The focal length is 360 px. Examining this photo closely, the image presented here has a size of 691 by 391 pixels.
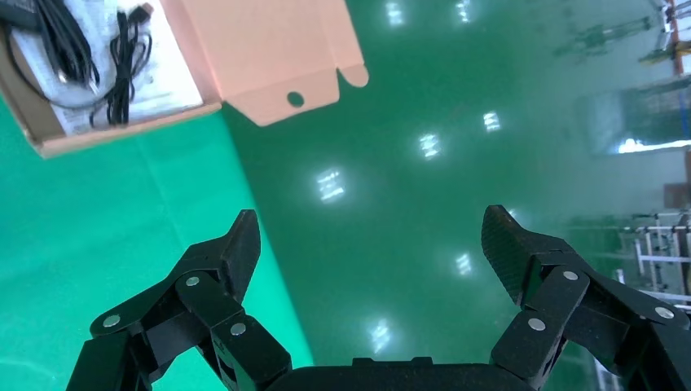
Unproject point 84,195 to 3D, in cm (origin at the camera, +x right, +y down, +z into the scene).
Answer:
(-27.5, -0.5, 36.7)

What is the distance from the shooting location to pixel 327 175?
547 millimetres

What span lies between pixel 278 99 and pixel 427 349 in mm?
525

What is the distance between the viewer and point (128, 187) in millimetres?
393

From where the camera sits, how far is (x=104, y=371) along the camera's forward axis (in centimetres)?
7.5

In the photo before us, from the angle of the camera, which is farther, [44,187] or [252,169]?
[252,169]

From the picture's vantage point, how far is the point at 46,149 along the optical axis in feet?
1.045

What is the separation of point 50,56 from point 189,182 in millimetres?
180

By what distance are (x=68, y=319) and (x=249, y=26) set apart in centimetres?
38.5

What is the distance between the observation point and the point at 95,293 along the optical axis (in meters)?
0.368

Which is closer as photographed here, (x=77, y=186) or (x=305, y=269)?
(x=77, y=186)

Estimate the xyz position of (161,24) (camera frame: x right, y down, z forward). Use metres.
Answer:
(-0.223, -0.211, 0.423)

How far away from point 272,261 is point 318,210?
102mm

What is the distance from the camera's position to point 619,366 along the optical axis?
95 millimetres

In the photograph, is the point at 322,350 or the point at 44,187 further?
the point at 322,350

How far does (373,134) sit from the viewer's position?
605mm

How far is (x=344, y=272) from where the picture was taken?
22.33 inches

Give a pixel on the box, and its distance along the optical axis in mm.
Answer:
(105, 134), 355 mm
